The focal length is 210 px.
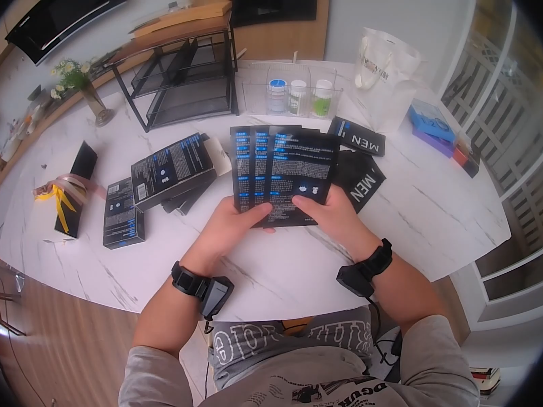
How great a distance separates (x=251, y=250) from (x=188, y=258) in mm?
124

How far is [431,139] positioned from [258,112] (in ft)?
1.850

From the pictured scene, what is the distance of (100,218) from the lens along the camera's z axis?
40.9cm

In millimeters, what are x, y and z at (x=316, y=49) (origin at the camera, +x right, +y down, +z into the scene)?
(412, -1351, 1443)

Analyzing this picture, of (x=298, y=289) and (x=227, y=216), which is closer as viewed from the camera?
(x=227, y=216)

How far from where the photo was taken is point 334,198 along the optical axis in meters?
0.306

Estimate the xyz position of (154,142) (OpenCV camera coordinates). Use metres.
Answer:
(-0.339, -0.176, 0.519)

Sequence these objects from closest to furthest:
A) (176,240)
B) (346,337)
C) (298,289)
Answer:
(298,289)
(176,240)
(346,337)

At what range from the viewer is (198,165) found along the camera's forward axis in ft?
1.160

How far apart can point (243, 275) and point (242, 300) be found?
1.82 inches

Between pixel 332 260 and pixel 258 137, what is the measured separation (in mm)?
255

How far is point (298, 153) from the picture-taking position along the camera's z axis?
0.279m

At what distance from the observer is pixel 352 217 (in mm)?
305

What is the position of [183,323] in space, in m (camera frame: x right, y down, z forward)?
(-0.138, 0.193, 0.272)

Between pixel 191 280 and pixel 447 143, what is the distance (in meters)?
0.819

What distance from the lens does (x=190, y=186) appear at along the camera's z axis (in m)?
0.364

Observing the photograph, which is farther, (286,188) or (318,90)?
(318,90)

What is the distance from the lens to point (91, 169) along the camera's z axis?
47.8cm

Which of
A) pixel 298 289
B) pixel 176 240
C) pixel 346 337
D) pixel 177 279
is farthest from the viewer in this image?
pixel 346 337

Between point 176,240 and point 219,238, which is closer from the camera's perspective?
point 219,238

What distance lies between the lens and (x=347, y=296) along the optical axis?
0.338m

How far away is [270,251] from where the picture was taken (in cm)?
38.2

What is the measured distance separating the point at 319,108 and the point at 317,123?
4.1 centimetres
